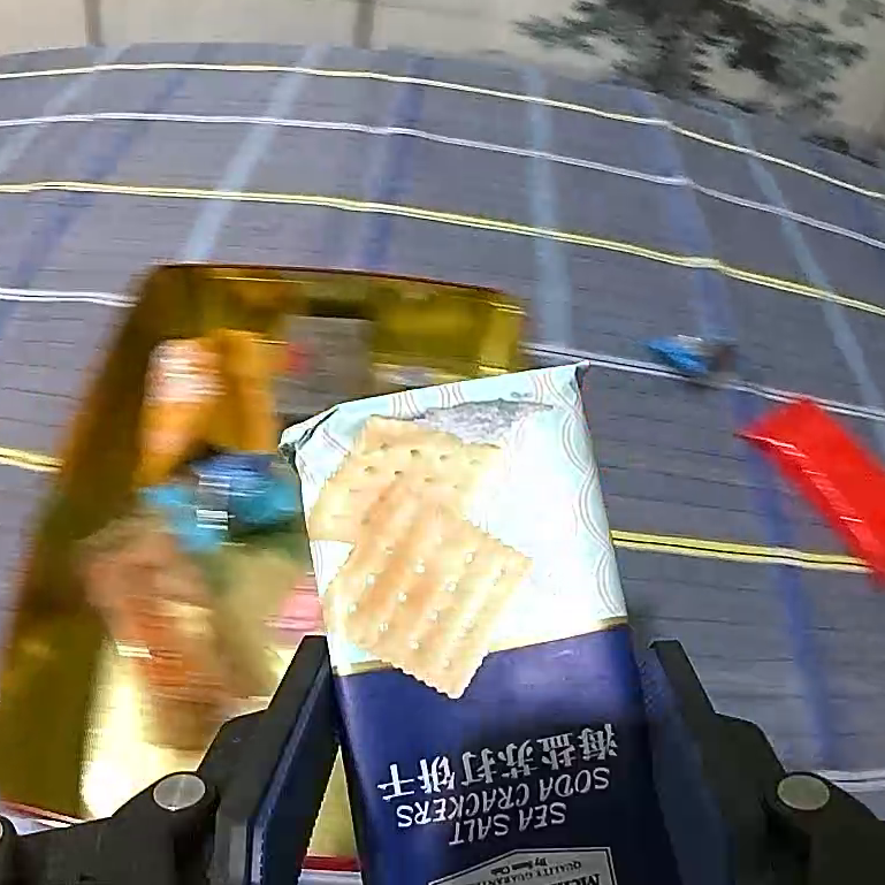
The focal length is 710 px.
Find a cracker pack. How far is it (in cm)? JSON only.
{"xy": [520, 874], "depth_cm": 9.2}
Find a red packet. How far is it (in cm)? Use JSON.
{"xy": [821, 458], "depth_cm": 34.2}
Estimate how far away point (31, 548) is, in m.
0.199
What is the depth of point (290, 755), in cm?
8.3
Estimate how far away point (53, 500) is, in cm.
21.4
